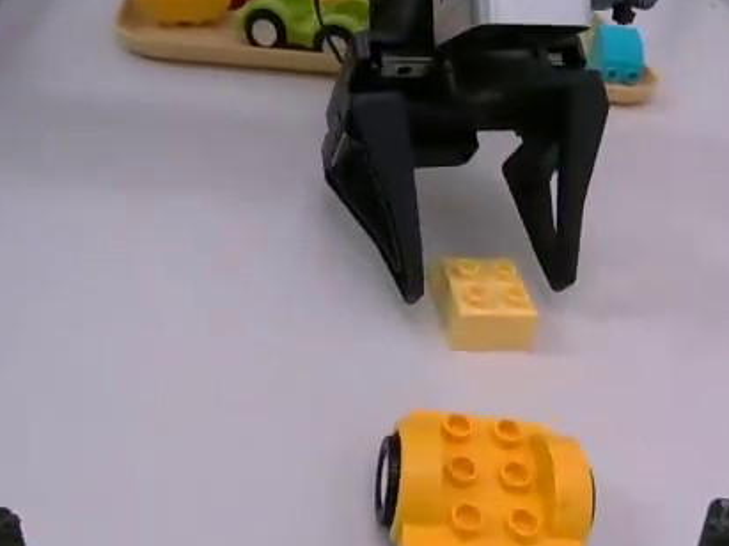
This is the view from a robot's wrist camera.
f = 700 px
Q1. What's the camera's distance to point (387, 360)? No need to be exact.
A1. 0.27 m.

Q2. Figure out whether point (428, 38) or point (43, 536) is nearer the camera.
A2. Point (43, 536).

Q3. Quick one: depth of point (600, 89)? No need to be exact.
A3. 0.29 m.

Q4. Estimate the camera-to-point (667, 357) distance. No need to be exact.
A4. 0.29 m.

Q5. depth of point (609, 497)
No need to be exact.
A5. 0.23 m.

